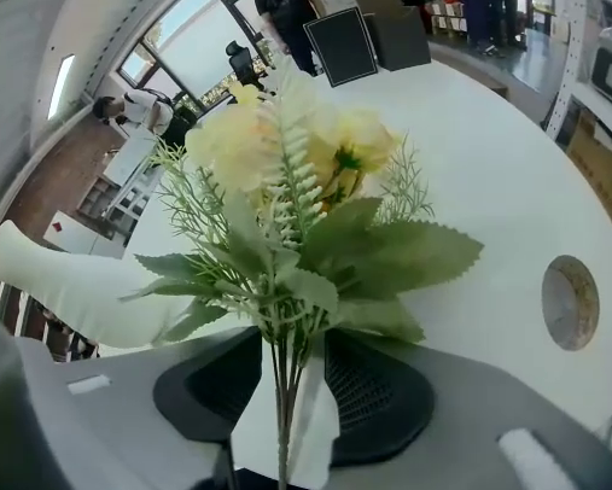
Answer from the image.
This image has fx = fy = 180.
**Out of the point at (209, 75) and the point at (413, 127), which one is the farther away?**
The point at (209, 75).

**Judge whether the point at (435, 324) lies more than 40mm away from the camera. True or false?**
True.

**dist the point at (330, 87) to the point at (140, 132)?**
Around 1983mm.

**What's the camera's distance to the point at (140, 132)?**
Around 1145mm.

